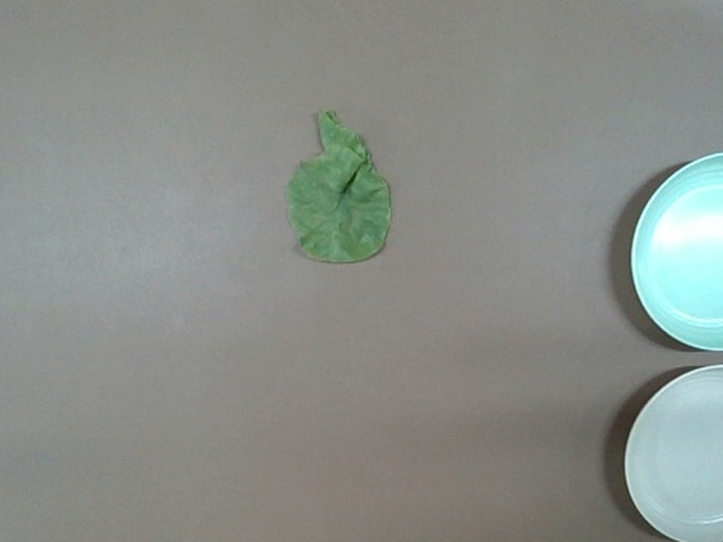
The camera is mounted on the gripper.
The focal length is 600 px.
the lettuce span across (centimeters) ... 10.2
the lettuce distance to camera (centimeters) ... 60.3
